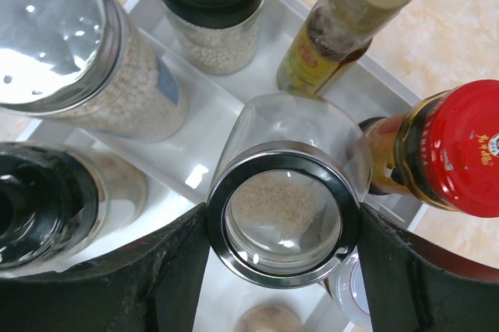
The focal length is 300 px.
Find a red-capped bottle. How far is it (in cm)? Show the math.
Location: (477, 149)
Edge pixels: (447, 90), (466, 212)
Apparent size = √((466 − 447)² + (212 − 90)²) = 123 px
Physical size ≈ 5.9 cm
Distance = focal length × physical size ÷ apparent size = 300 × 5.9 ÷ 123 = 14.4 cm
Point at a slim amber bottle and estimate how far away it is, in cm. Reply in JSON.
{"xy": [324, 48], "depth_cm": 15.0}
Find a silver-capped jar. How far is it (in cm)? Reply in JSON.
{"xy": [61, 48], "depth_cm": 9.5}
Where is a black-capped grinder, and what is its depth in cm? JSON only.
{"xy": [40, 204], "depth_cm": 12.6}
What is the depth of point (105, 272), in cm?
6.7
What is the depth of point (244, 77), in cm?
25.5
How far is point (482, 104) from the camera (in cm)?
13.9
